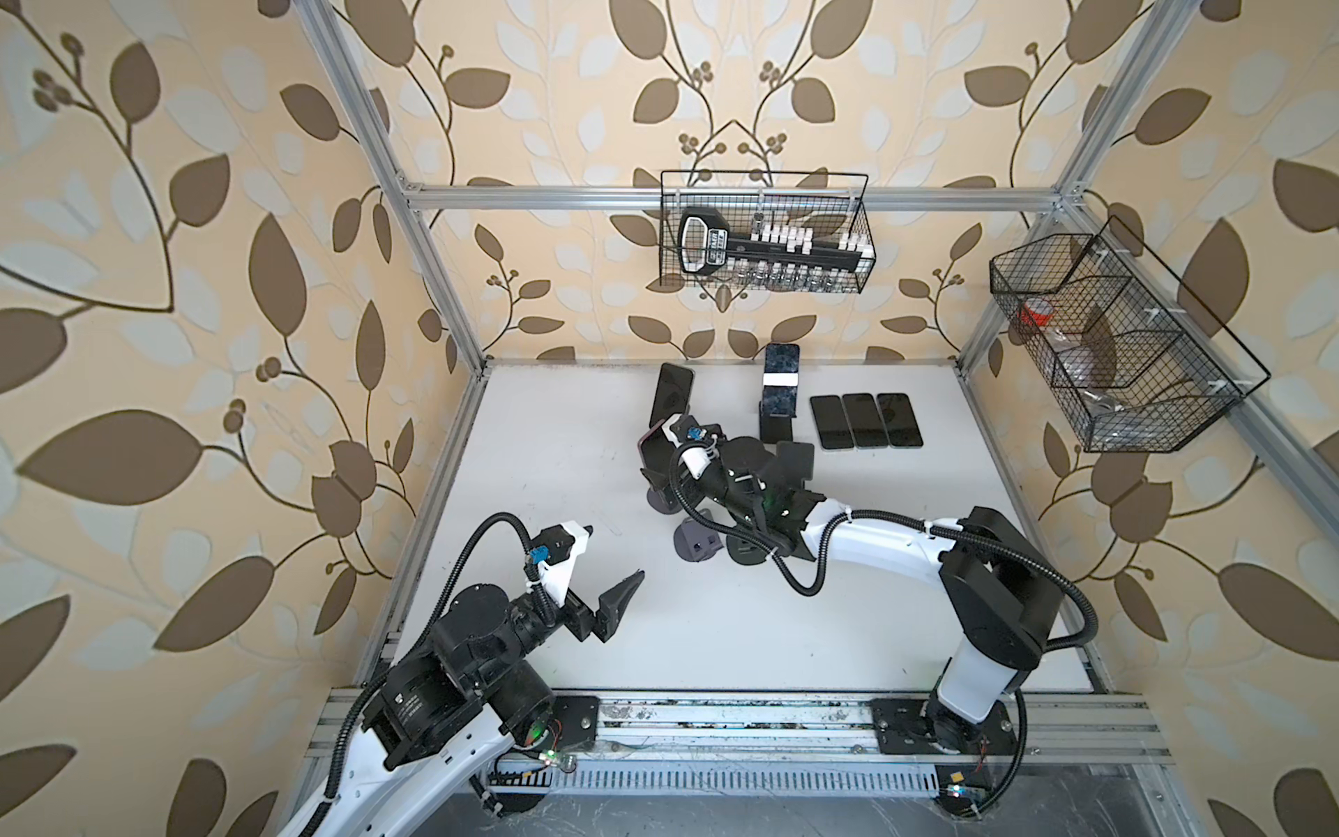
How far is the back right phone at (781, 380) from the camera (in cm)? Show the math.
Edge pixels: (779, 418), (783, 342)
Physical size: about 15.4 cm
Size in the image = sqrt((783 - 779)^2 + (418 - 342)^2) = 76 px
Focal length: about 510 px
Depth = focal length * physical size / size in the image = 510 * 15.4 / 76 = 103.3 cm
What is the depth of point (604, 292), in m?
1.12
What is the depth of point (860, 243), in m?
0.83
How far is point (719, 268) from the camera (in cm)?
89.8
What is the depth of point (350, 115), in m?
0.82
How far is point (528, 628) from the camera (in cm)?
55.5
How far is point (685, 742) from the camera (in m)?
0.74
